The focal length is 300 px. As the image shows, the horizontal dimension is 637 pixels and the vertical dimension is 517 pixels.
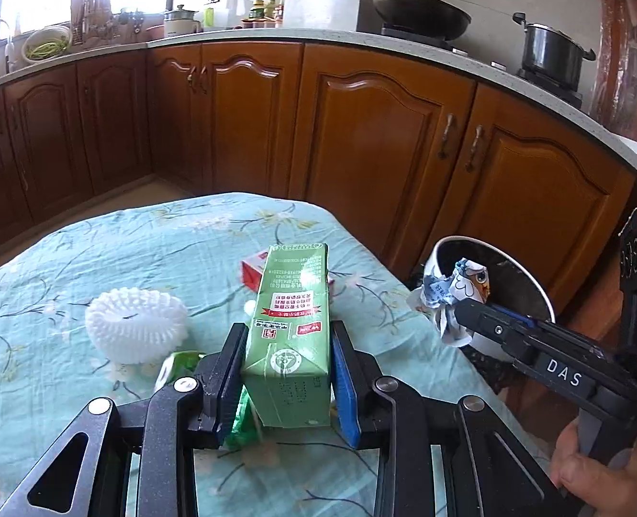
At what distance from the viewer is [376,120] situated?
66.0cm

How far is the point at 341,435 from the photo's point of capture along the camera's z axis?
0.631 feet

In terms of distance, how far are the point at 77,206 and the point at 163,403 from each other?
150.0 cm

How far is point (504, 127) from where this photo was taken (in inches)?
19.68

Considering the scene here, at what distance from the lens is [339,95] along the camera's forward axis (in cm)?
67.3

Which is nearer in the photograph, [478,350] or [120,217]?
[478,350]

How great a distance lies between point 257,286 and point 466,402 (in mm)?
241

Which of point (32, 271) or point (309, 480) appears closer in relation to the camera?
point (309, 480)

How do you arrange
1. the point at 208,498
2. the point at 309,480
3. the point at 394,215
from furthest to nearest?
the point at 394,215 > the point at 309,480 > the point at 208,498

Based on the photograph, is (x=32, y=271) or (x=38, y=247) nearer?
(x=32, y=271)

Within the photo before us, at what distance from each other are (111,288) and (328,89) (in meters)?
0.681

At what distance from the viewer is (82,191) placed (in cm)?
103.7

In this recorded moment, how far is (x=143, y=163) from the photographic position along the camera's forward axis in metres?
1.273

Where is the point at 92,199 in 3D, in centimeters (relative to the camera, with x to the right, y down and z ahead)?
(-108.4, -29.0, 110.5)

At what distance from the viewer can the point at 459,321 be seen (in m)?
0.180

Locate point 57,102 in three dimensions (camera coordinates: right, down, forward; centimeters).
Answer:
(-105.5, -65.9, 72.4)

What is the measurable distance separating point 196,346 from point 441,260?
31.6 cm

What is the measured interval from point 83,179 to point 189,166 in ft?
1.790

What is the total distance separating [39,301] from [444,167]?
2.535 feet

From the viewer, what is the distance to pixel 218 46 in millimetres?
767

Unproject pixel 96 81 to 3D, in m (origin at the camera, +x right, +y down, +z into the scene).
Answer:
(-0.935, -0.779, 0.833)

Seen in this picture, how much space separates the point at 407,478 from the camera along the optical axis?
0.045 metres

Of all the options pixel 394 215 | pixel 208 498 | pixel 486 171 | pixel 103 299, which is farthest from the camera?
pixel 394 215
